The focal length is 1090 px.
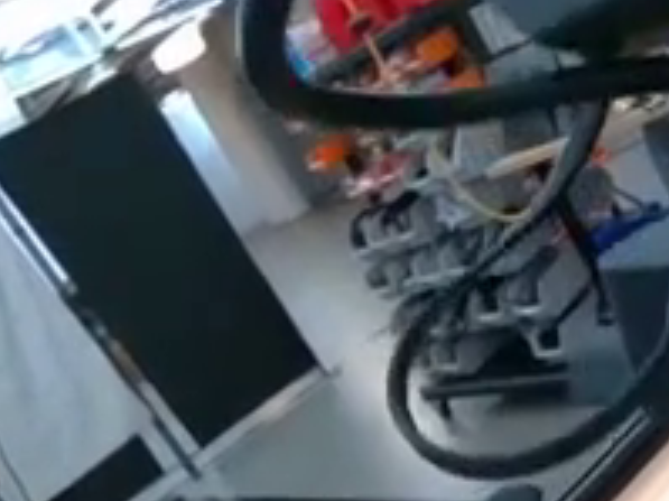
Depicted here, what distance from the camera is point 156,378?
495.3 centimetres

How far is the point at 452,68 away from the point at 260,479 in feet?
6.900

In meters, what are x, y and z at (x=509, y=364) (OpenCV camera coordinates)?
(0.559, 0.363, 3.434)

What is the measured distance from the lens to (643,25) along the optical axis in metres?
0.172

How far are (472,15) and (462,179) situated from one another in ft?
1.480

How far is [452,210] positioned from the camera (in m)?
3.185

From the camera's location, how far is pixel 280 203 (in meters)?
5.488

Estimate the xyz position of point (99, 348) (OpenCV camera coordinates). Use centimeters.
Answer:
(-96.5, 42.6, 490.4)

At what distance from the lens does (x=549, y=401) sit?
3342 mm

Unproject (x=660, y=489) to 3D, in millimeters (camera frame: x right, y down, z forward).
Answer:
(186, 137, 597)

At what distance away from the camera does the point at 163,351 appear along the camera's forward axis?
196.21 inches

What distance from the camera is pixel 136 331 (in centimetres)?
495.5

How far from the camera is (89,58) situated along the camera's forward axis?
540.5 centimetres

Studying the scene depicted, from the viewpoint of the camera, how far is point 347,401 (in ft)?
15.746
